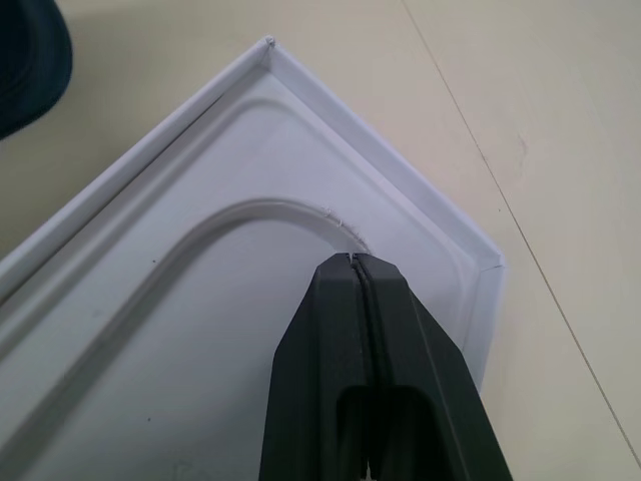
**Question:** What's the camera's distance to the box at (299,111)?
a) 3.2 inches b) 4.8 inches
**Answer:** b

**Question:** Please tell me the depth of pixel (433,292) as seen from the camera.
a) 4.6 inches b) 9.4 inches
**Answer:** a

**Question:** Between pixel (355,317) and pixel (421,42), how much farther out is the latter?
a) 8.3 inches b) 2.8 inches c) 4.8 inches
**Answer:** c

